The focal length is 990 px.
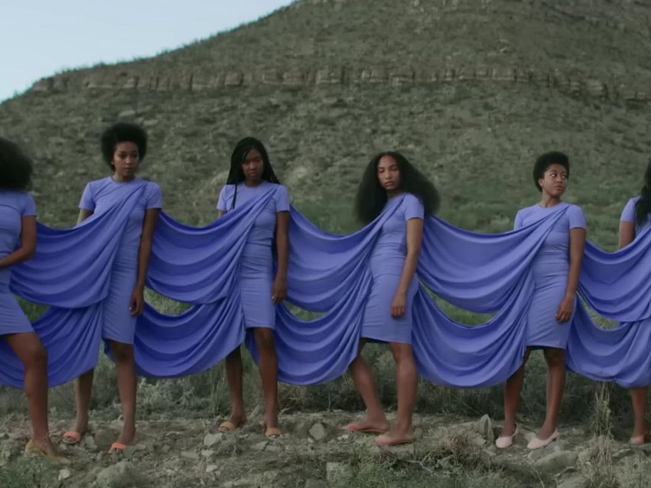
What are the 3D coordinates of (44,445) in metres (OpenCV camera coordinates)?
(-1.70, 1.22, 6.18)

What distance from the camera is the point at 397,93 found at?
112ft

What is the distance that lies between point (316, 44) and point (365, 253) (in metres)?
33.7

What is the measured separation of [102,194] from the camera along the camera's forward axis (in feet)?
22.1

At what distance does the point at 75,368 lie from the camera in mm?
6622

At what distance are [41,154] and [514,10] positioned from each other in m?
21.8

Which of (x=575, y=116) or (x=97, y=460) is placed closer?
(x=97, y=460)

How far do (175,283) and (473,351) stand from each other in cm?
211

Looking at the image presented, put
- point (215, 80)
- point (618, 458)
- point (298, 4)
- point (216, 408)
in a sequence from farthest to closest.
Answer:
point (298, 4)
point (215, 80)
point (216, 408)
point (618, 458)

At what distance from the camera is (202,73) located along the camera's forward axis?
37.8 m

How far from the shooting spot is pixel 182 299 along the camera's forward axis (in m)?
6.92

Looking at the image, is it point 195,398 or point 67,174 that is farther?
point 67,174

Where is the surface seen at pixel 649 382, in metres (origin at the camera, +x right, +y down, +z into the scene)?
(2.20, 0.94, 6.69)

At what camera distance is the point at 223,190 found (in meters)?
7.20

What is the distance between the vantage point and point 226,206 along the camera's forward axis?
6.95 meters

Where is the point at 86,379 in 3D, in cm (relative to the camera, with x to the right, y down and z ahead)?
(-160, 90, 679)

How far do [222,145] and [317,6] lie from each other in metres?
15.4

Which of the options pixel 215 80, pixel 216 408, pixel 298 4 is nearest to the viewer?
pixel 216 408

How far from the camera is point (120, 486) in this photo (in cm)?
569

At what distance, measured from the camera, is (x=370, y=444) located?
242 inches

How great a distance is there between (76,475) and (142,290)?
1.27 m

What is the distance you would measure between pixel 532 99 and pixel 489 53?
4.37 m

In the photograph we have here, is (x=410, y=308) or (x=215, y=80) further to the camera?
(x=215, y=80)
